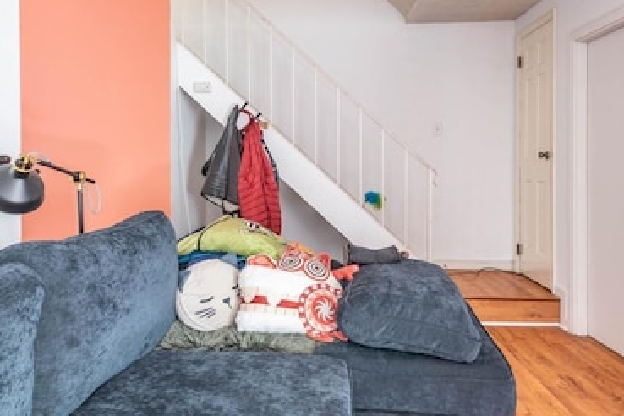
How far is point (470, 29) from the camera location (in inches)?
167

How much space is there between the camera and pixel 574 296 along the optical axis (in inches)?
128

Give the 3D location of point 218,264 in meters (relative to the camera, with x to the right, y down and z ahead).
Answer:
(-0.41, 0.24, 1.99)

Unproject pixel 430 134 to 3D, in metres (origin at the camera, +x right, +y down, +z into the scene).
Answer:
(1.15, -0.73, 4.38)

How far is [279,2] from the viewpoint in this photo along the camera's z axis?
4.25 meters

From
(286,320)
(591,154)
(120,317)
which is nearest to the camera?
(120,317)

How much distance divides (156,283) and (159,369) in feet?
1.00

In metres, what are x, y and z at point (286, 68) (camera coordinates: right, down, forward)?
(-0.25, -1.39, 4.34)

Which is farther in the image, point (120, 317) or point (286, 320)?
point (286, 320)

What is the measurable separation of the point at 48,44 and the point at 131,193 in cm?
110

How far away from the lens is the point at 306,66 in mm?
4336

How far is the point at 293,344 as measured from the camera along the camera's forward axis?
5.91 ft

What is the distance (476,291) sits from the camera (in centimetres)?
364

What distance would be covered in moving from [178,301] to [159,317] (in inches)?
6.6

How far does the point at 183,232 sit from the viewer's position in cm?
421

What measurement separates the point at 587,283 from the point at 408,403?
216 cm

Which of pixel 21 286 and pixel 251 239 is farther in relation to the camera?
pixel 251 239

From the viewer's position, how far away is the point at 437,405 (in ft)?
5.53

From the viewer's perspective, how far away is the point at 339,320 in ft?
5.95

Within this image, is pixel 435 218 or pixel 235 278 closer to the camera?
pixel 235 278

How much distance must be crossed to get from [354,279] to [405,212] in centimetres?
256

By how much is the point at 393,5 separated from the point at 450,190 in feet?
6.11

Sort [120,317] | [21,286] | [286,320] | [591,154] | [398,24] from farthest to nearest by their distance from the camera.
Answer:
1. [398,24]
2. [591,154]
3. [286,320]
4. [120,317]
5. [21,286]
